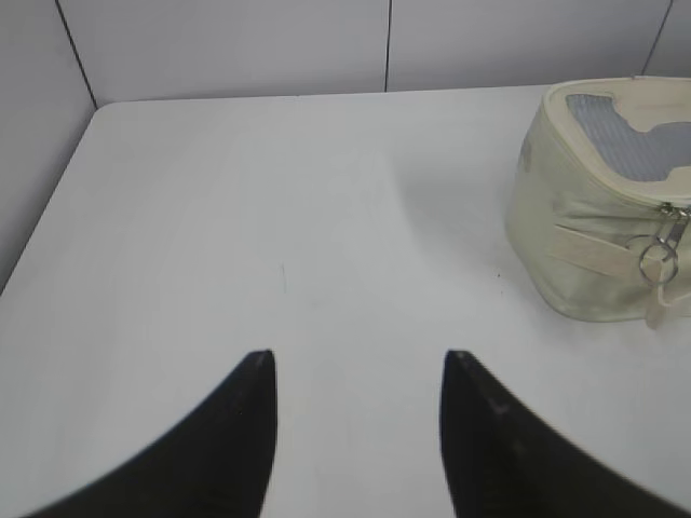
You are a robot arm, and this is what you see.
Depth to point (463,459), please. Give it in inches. Somewhere near 3.9in.
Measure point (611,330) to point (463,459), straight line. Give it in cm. My estimate is 37.2cm.
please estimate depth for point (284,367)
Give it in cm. Point (284,367) sits about 39.4cm away.
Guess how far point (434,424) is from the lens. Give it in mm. It's 364mm away.
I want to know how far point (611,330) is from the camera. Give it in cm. 42.1cm.
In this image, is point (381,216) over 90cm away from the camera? no
